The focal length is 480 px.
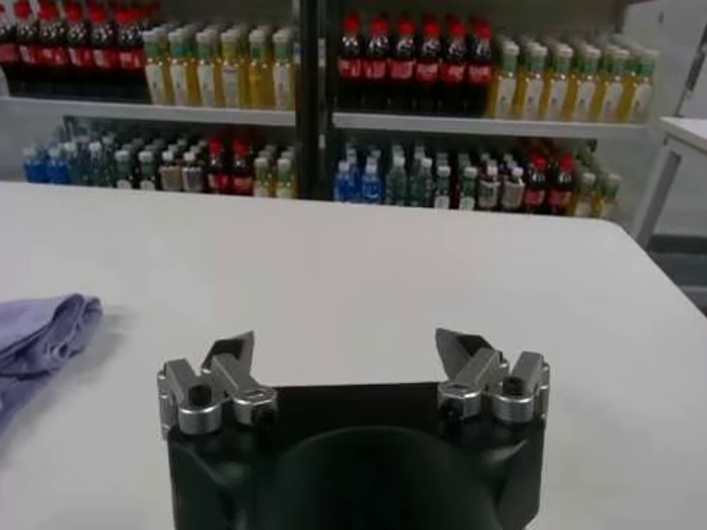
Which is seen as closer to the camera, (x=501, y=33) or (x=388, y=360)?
(x=388, y=360)

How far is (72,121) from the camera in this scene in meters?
1.63

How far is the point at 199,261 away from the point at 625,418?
0.40 metres

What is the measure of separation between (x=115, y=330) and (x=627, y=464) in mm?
384

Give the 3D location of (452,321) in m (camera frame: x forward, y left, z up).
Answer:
(0.414, -0.086, -0.049)

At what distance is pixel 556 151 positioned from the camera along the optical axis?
1.48 metres

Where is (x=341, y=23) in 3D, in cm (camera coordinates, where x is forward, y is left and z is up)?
(132.8, 3.2, 66.9)

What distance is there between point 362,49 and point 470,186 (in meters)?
0.49

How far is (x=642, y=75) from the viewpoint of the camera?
1271mm

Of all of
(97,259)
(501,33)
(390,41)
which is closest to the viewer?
(97,259)

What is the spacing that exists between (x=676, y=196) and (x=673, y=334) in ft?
6.51

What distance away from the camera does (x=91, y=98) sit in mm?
1364

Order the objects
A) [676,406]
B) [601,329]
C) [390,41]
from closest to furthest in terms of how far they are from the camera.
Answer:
1. [676,406]
2. [601,329]
3. [390,41]

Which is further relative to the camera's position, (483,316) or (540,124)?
(540,124)

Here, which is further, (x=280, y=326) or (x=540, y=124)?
(x=540, y=124)

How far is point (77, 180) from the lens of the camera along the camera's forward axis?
1.47 meters

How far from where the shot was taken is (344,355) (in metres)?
0.37

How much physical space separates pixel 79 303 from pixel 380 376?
24.8cm

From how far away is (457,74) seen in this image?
129.6cm

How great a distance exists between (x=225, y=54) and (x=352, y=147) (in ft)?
1.52

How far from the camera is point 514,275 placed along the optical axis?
48.3 cm

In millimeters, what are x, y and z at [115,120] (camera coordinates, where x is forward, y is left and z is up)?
(1599, 795, 483)

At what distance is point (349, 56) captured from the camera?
1292 millimetres
